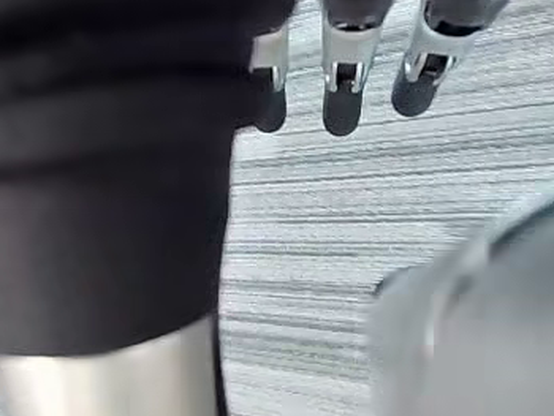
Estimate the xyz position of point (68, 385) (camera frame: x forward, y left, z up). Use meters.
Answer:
(0.068, 0.031, -0.026)

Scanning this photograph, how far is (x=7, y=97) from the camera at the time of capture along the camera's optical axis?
0.185 ft

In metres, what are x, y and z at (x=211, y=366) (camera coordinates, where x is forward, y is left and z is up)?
(0.091, 0.013, -0.031)

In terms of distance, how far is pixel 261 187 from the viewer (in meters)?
0.683

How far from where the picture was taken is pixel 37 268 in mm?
62

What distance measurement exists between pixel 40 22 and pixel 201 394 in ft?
0.198

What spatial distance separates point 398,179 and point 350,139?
0.263ft

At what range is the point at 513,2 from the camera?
523 millimetres

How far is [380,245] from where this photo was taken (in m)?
0.598

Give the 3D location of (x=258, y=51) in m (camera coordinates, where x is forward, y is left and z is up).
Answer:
(0.192, 0.007, 0.061)

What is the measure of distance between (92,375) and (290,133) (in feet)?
1.982

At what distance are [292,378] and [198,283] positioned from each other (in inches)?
25.06

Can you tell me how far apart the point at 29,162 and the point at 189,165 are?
0.020 metres

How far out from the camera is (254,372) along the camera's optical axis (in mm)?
696

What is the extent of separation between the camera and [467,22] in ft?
0.438

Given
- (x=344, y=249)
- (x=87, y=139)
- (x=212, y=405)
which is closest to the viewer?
(x=87, y=139)

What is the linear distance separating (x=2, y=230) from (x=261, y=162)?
62.6 cm

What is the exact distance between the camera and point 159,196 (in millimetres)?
64

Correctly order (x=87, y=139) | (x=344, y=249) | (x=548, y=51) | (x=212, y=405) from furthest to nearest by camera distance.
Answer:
(x=344, y=249), (x=548, y=51), (x=212, y=405), (x=87, y=139)

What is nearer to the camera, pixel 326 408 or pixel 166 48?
pixel 166 48

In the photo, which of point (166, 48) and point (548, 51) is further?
point (548, 51)

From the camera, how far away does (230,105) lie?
0.220ft

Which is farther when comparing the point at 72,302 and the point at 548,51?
the point at 548,51
